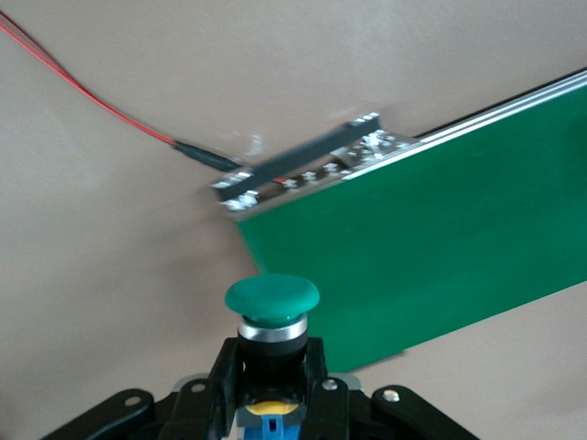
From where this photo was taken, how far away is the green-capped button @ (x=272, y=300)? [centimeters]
Its depth is about 13.9cm.

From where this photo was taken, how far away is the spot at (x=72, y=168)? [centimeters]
Its depth is about 27.5cm.

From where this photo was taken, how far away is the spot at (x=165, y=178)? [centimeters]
Its depth is about 28.5cm.

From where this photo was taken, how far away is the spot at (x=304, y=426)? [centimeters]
Its depth is about 8.9cm.

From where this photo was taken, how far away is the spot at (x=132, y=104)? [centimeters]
Its depth is about 26.4cm.

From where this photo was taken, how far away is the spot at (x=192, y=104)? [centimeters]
Its depth is about 26.8cm.

